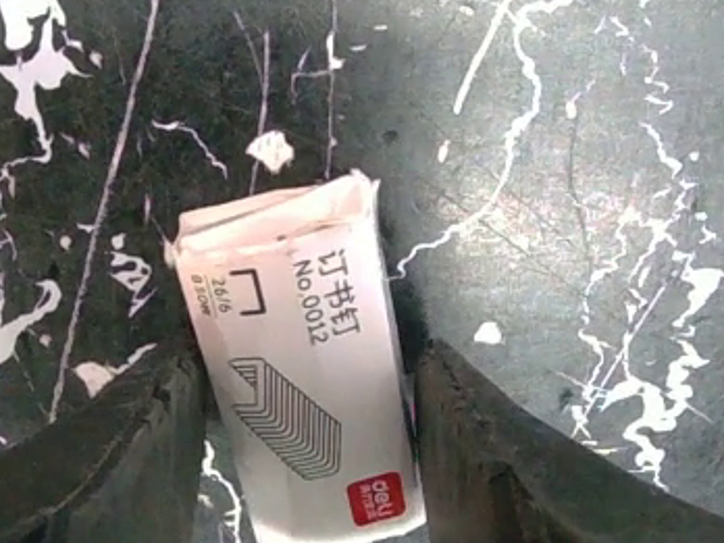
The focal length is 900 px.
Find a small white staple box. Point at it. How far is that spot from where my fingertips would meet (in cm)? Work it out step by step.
Where the fingertips would meet: pixel (306, 352), depth ~ 14.9 cm
Small white staple box: pixel (279, 248), depth ~ 12.1 cm
Forward = object depth - fingertip depth = 12.1 - 14.9 = -2.8 cm
Right of the fingertips ~ -0.3 cm
Down from the fingertips ~ -1.7 cm
Distance = sqrt(forward**2 + right**2 + down**2) = sqrt((-2.8)**2 + (-0.3)**2 + (-1.7)**2) = 3.3 cm
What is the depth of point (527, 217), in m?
0.14
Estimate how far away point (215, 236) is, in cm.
12.4
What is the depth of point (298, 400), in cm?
12.8
